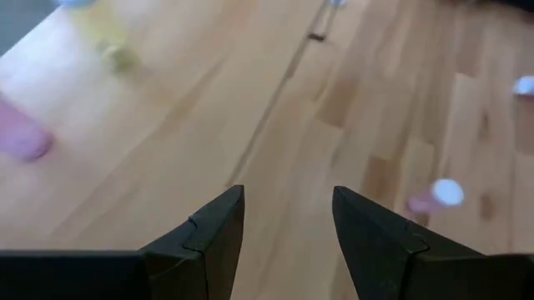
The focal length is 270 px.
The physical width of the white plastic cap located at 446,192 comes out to three centimetres.
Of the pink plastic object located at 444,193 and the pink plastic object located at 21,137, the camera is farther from the pink plastic object located at 444,193.
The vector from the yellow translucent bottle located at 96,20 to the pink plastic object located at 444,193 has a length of thirty-five centimetres.
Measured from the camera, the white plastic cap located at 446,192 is twenty-seven centimetres away.
